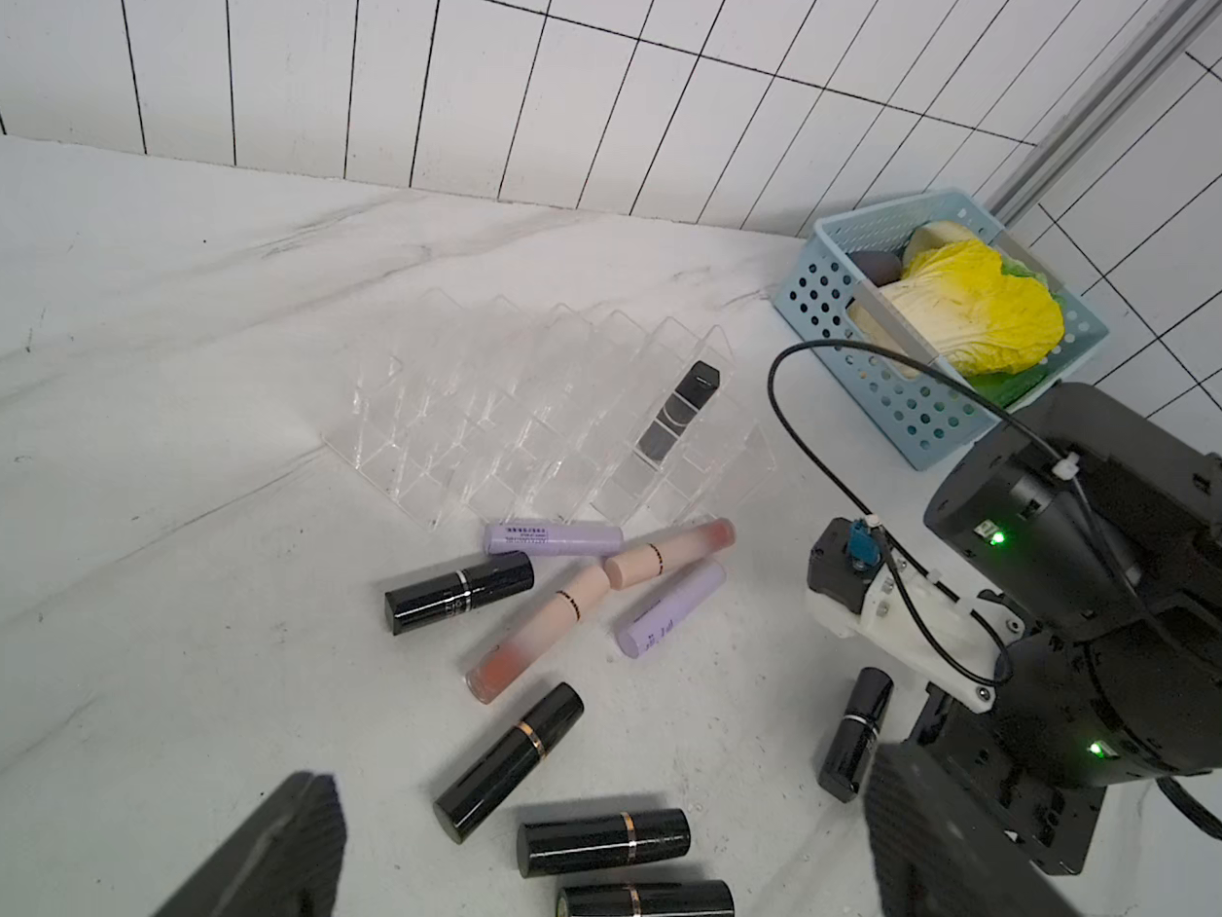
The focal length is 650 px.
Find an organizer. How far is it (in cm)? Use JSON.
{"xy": [498, 411], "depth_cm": 42.1}
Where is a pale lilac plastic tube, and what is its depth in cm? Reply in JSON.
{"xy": [661, 618], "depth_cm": 36.7}
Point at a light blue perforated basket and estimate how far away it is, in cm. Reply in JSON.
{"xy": [926, 420], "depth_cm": 50.8}
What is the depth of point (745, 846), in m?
0.33
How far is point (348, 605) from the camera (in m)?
0.33
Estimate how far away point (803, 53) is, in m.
0.55
